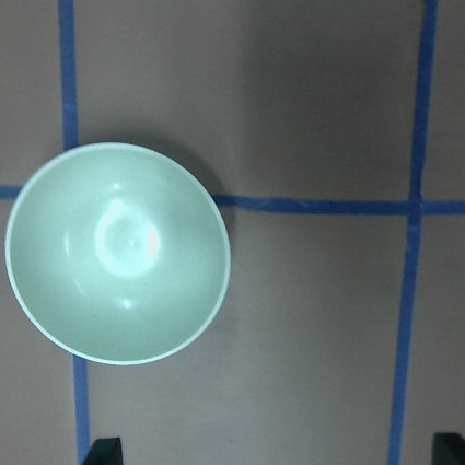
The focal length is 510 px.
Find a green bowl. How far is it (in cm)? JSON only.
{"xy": [118, 241], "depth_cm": 35.2}
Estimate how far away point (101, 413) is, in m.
0.386
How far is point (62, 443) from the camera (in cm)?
39.0
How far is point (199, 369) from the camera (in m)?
0.382
